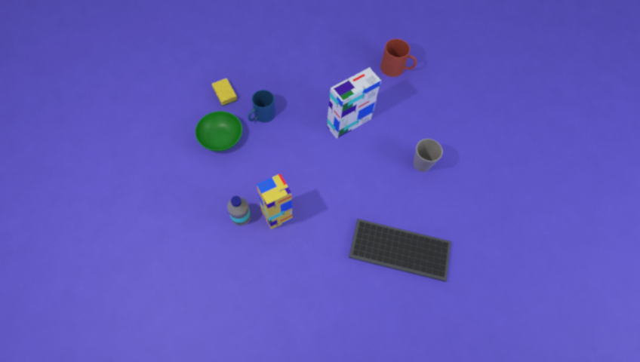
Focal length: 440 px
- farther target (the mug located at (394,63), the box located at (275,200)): the mug
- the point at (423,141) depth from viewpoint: 4.8 ft
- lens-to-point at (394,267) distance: 4.4 ft
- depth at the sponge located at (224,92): 5.2 ft
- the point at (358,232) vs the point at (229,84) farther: the point at (229,84)
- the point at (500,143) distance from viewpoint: 5.1 ft
